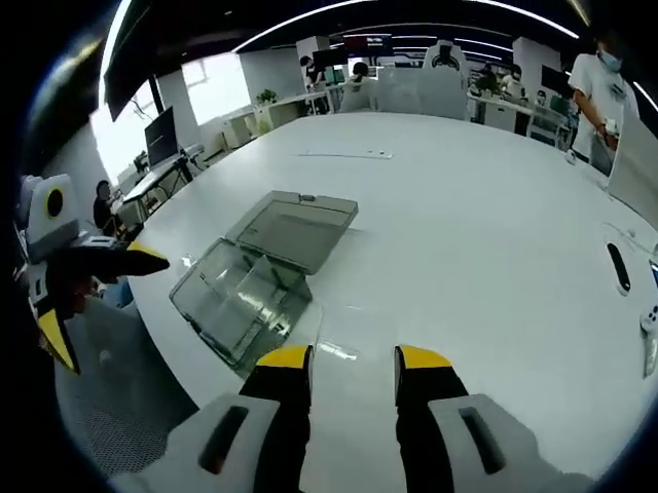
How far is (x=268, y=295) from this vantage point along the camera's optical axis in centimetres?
24.7

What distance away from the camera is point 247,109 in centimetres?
400.4

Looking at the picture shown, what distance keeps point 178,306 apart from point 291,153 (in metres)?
0.560

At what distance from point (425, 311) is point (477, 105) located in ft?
10.478

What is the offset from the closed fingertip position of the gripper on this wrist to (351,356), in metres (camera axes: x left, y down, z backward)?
(0.006, 0.045, -0.060)

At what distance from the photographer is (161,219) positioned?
1.670ft

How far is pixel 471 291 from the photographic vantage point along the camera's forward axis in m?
0.213

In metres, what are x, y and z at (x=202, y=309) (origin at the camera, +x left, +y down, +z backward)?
(0.200, 0.082, -0.246)

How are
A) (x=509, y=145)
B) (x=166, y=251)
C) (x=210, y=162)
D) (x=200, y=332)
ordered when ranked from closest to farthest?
(x=200, y=332) → (x=166, y=251) → (x=509, y=145) → (x=210, y=162)

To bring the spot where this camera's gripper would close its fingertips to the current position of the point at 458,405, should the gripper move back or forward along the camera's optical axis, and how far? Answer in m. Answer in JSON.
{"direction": "back", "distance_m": 0.076}

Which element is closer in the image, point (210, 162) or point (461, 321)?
point (461, 321)

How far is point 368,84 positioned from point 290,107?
8.219 ft

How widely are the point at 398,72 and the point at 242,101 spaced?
4816 millimetres

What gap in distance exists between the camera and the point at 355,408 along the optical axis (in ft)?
0.499

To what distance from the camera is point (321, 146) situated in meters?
0.621

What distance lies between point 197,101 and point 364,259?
208.45 inches

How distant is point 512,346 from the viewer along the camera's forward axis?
156 millimetres

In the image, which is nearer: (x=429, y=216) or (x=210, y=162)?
(x=429, y=216)

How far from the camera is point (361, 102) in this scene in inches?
73.97

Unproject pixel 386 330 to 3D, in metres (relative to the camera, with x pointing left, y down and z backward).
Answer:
(-0.040, 0.078, -0.202)

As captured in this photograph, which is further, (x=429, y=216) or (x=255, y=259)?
(x=429, y=216)

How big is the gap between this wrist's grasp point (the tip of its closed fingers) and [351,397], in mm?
81

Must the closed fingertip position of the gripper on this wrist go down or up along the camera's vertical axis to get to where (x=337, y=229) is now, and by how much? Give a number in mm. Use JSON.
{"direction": "up", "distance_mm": 81}

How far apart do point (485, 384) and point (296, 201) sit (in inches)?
13.28

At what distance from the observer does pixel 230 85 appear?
3.401 meters

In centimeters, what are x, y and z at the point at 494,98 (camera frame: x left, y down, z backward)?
(-201.6, -208.3, -187.4)

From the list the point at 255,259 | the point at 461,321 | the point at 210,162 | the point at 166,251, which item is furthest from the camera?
the point at 210,162
